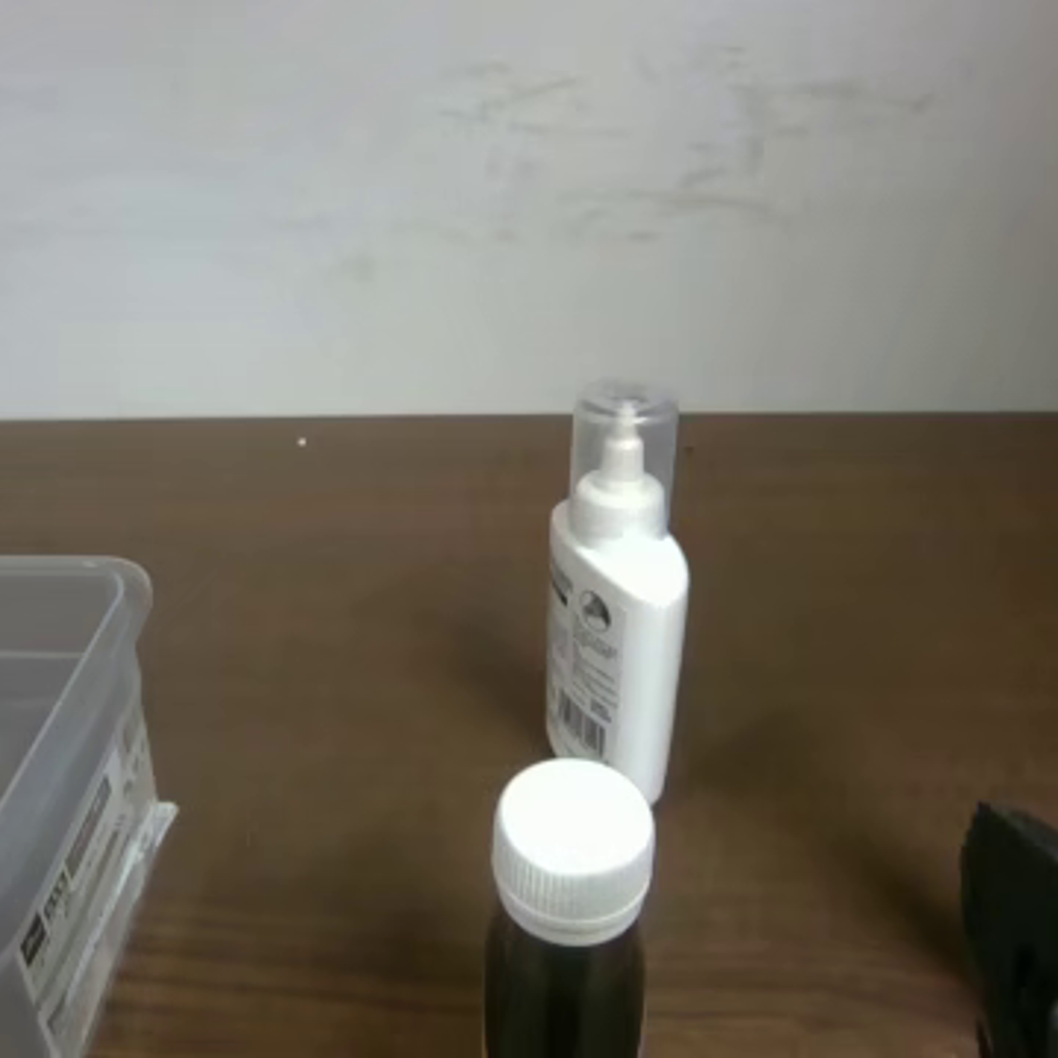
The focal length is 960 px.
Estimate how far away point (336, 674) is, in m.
0.398
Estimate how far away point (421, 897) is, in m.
0.299
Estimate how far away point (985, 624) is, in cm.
41.3
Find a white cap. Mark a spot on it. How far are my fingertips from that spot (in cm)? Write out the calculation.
Where the fingertips would meet: pixel (424, 876), depth: about 9.5 cm
White cap: pixel (574, 833), depth: about 17.6 cm
Forward = object depth - fingertip depth = 17.6 - 9.5 = 8.1 cm
Right of the fingertips: about 2.8 cm
Down from the fingertips: about 2.2 cm
Distance = sqrt(forward^2 + right^2 + down^2) = sqrt(8.1^2 + 2.8^2 + 2.2^2) = 8.8 cm
